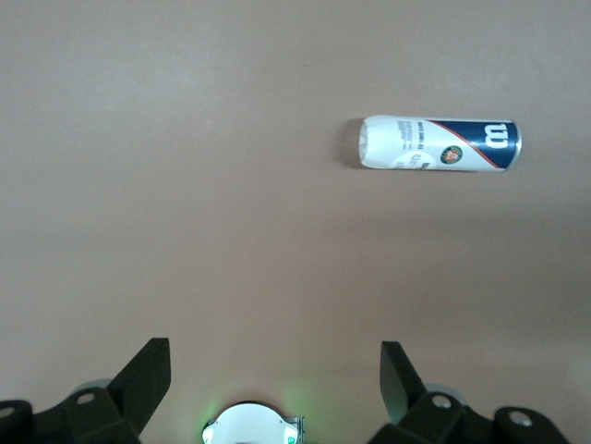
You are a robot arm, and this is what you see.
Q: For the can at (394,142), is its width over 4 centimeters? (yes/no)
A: yes
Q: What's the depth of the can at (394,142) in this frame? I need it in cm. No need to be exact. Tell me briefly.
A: Relative to the camera, the can at (394,142) sits at a depth of 49 centimeters.
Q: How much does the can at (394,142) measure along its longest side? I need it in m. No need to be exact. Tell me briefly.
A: The estimate for the length of the can at (394,142) is 0.22 meters.
